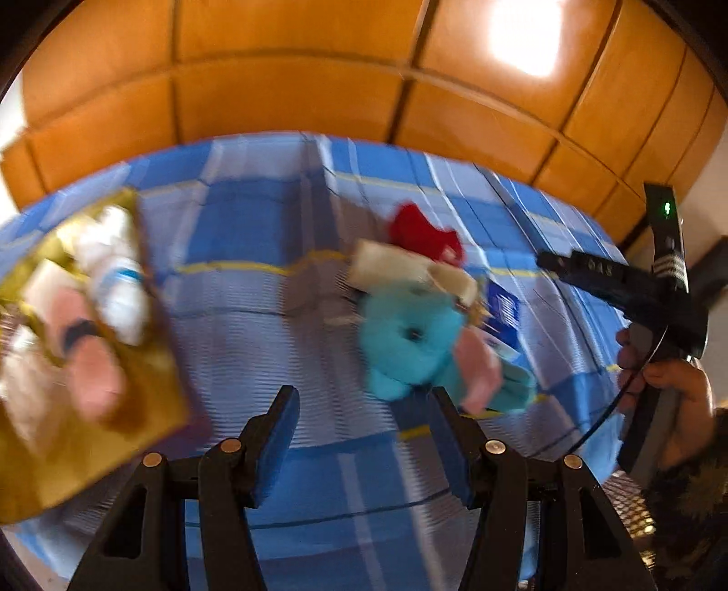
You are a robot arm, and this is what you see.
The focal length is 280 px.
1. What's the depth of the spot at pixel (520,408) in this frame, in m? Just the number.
0.186
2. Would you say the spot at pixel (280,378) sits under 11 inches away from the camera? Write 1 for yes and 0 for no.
1
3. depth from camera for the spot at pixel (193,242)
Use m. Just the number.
0.232
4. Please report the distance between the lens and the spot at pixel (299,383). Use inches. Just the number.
7.3
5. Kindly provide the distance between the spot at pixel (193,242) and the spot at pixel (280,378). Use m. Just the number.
0.165
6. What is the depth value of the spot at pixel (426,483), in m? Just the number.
0.163
